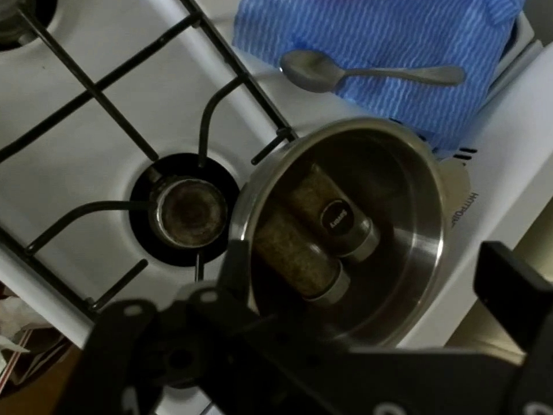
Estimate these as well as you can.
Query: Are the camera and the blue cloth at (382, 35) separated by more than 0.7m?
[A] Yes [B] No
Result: [B] No
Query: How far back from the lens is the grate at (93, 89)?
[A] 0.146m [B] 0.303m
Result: [B] 0.303m
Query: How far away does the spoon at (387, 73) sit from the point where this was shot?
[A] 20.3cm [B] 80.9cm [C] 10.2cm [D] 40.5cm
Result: [D] 40.5cm
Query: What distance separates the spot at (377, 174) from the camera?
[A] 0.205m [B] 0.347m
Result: [B] 0.347m
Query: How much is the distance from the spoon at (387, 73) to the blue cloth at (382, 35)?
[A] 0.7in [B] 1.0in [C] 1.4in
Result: [C] 1.4in
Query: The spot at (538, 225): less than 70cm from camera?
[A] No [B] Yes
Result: [B] Yes
